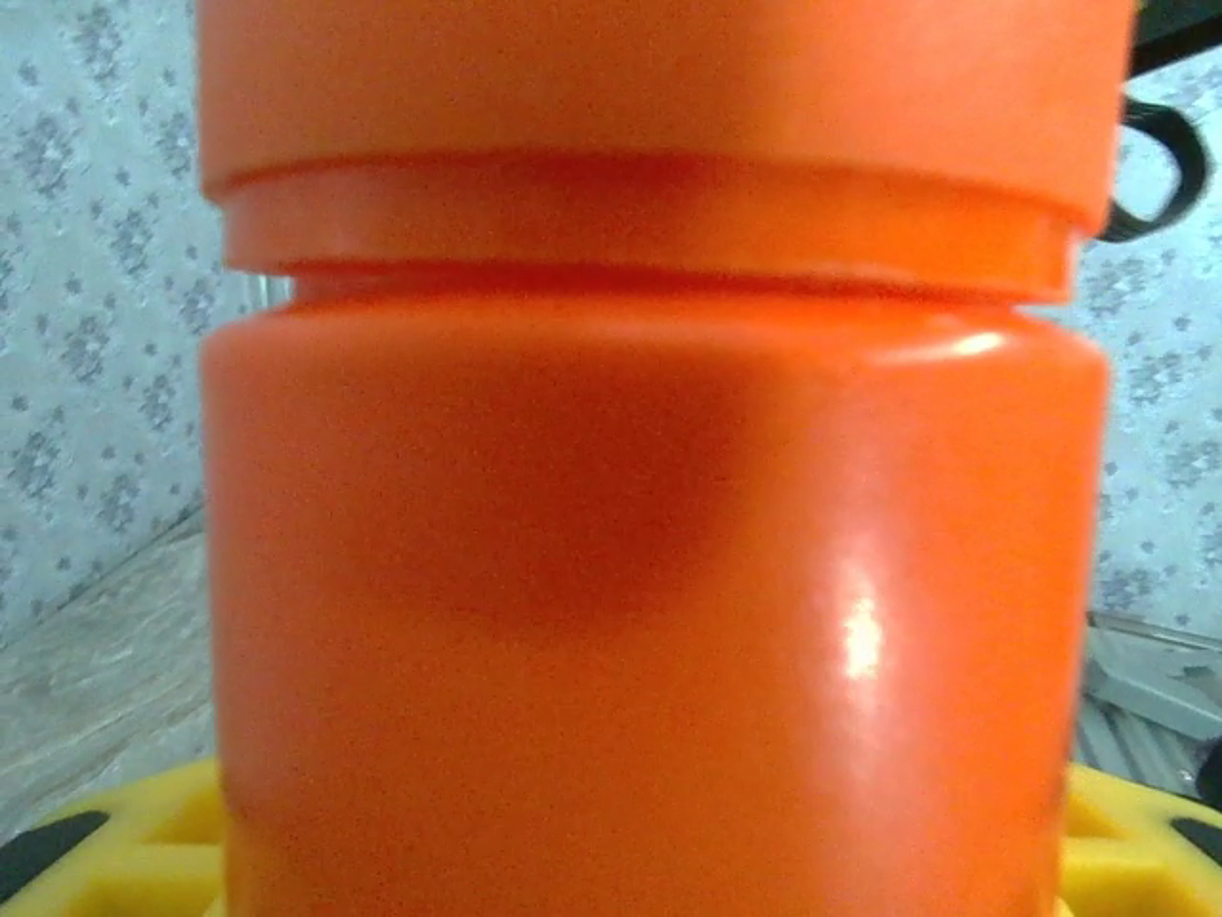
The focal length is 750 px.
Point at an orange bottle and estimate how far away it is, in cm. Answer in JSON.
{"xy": [652, 457], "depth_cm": 4.4}
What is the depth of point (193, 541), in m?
0.62
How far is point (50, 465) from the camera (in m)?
0.52
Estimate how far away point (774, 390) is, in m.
0.04
